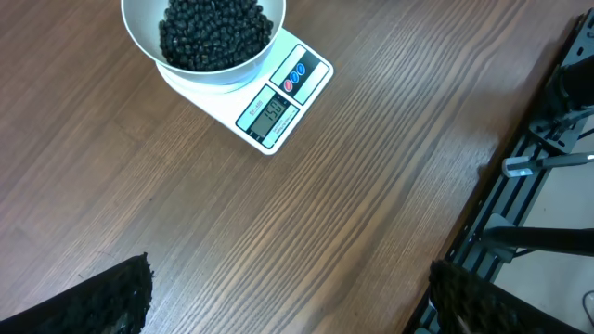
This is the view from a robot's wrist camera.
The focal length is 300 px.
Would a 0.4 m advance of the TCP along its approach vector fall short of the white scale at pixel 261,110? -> Nope
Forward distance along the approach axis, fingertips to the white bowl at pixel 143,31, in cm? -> I'd say 28.4 cm.
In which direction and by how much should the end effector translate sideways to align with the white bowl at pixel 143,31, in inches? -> 6.6 in left, roughly.
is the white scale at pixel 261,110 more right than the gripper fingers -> Nope
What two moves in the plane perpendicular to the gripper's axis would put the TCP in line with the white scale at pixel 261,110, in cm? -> The gripper should go 4.6 cm left and 3.0 cm down.
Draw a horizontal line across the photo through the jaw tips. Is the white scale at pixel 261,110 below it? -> Nope.
